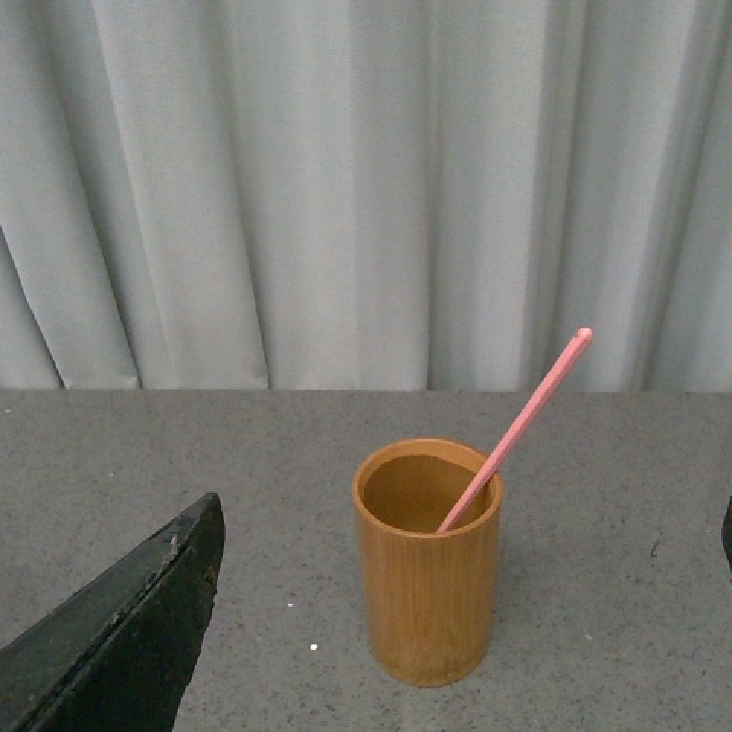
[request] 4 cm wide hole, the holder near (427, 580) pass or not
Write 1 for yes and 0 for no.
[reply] 0
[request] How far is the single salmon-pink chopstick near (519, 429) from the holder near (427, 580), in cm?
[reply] 9.2
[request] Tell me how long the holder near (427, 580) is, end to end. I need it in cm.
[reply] 14.8
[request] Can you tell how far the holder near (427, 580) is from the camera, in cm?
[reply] 31.6
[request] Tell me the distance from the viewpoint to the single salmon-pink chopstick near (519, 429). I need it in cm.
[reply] 31.8
